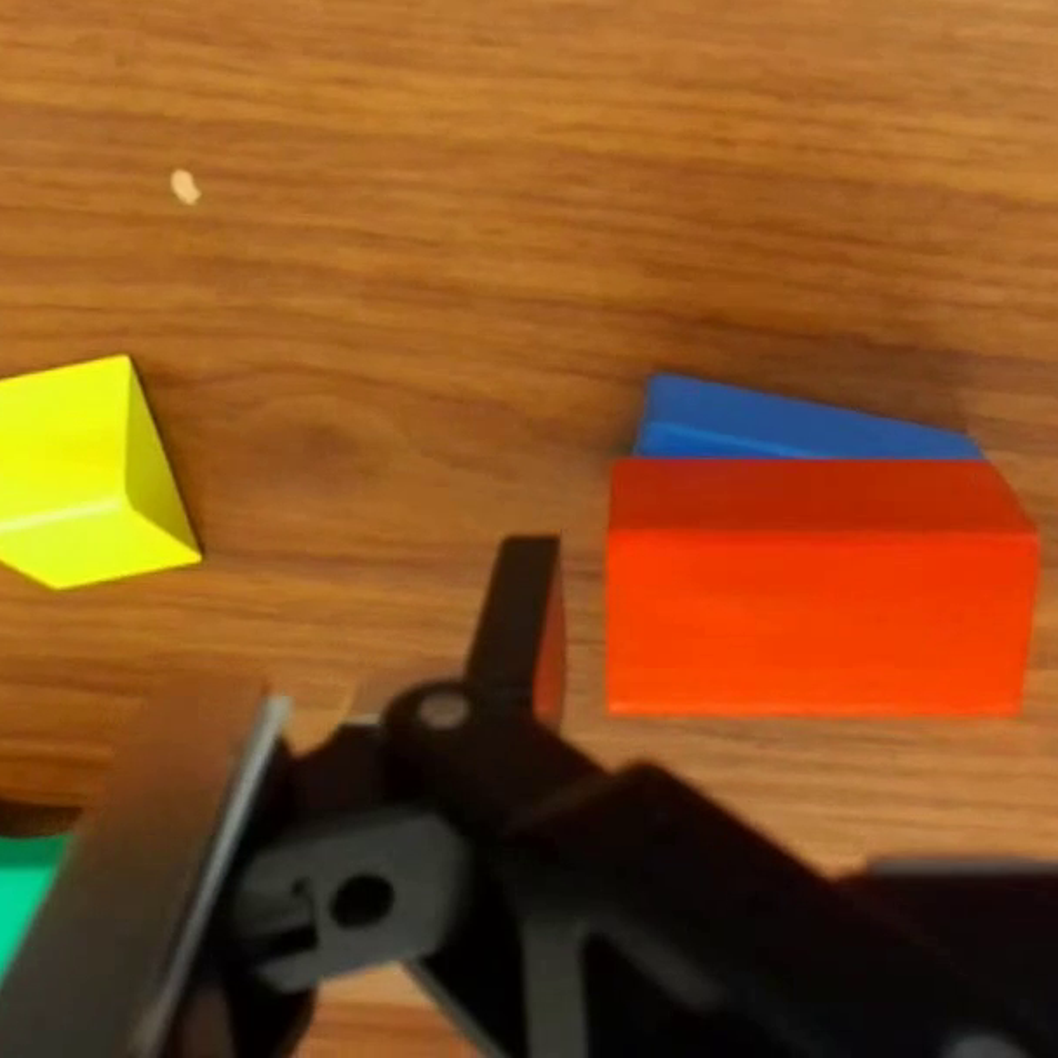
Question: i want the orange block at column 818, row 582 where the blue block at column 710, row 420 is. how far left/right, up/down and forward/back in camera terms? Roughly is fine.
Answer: Left: 15 millimetres, then up: 23 millimetres, then forward: 36 millimetres.

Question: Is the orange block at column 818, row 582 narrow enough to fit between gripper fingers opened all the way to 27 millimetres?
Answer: No.

